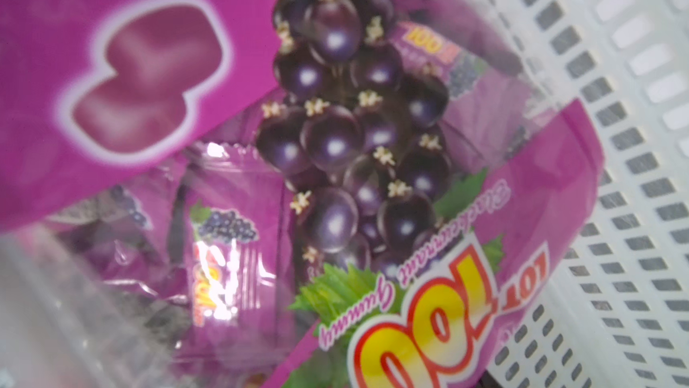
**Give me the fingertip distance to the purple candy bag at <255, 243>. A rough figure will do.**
The purple candy bag at <255, 243> is located 6 centimeters from the end effector's fingertips.

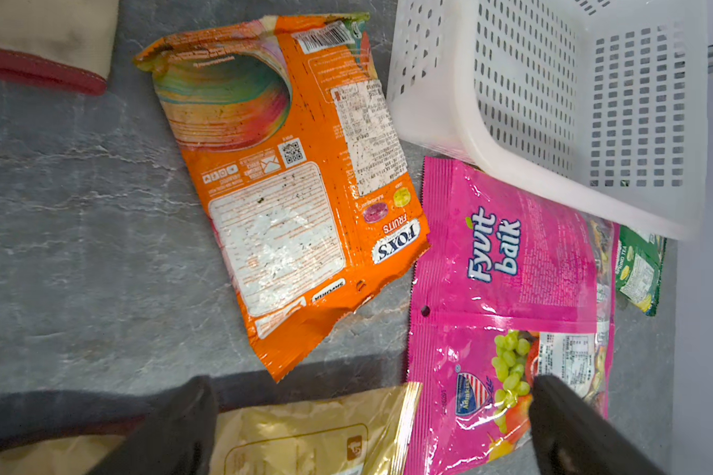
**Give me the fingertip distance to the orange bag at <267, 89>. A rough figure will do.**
The orange bag is located 14 centimeters from the end effector's fingertips.

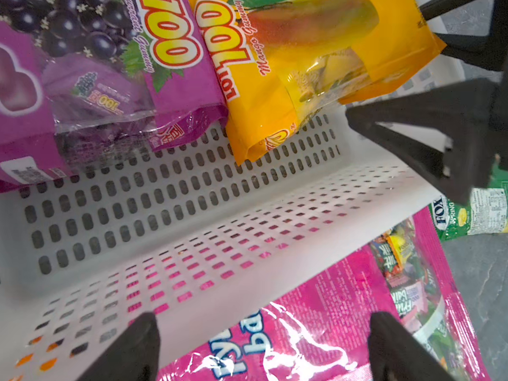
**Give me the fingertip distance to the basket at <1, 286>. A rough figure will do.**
The basket is located 16 centimeters from the end effector's fingertips.

